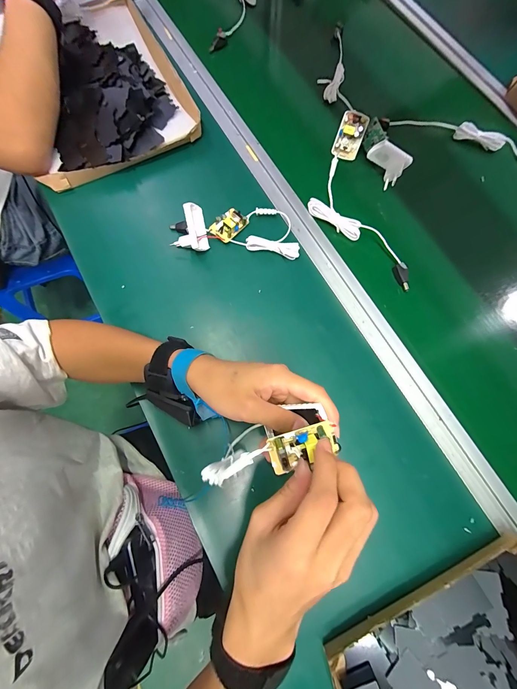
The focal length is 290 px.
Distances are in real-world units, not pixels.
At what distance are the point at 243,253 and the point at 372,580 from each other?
1.427 ft

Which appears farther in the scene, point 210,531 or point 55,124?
point 55,124

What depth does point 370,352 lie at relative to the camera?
0.389m

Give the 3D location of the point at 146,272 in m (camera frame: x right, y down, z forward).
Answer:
(-0.161, -0.104, 0.423)

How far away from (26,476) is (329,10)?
1149mm

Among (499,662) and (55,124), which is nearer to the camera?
(499,662)

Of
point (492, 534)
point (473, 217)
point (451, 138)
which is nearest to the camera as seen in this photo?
point (492, 534)

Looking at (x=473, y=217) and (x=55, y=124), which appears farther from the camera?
(x=473, y=217)

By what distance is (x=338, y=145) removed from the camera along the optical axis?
1.525 ft

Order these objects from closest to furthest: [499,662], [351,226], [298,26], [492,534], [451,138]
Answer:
[499,662] → [492,534] → [351,226] → [451,138] → [298,26]

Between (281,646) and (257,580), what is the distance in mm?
60

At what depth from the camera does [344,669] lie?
0.296m

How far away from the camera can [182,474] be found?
1.152 feet

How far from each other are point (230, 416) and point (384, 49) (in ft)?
3.707

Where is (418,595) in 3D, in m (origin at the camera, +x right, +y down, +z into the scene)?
(0.166, 0.260, 0.303)

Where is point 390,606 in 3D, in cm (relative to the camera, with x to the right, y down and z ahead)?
(14.0, 27.8, 31.0)

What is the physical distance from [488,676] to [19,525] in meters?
0.447

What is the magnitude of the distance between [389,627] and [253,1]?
3.444 feet

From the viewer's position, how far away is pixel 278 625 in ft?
0.665

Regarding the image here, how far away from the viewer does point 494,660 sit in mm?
284

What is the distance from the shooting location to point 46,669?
21.0 cm

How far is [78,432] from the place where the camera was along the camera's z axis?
0.405m

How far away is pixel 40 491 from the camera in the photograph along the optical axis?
0.930 ft
